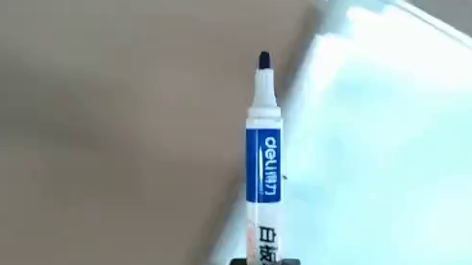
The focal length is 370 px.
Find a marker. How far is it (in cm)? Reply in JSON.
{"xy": [263, 121], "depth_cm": 13.8}
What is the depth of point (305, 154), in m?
0.300
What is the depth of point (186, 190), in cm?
29.4
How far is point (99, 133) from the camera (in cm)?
25.6
